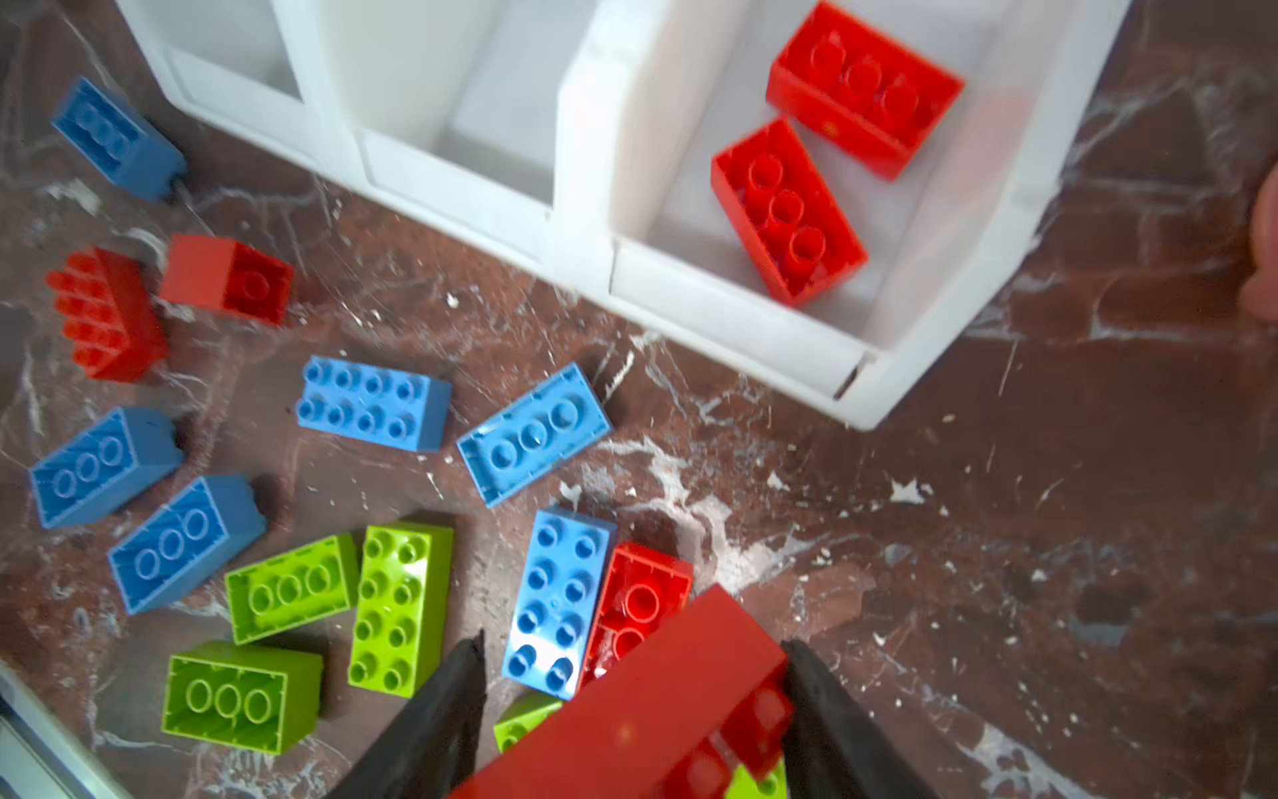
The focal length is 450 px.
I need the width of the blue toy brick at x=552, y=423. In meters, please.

0.032

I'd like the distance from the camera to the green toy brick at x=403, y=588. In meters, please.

0.190

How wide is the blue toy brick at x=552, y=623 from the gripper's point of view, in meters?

0.032

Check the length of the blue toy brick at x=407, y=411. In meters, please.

0.068

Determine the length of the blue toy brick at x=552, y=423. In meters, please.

0.065

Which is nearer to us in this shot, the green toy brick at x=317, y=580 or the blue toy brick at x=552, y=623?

blue toy brick

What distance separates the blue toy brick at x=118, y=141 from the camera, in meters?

0.248

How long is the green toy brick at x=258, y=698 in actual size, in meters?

0.070

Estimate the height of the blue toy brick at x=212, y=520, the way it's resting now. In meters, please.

0.024

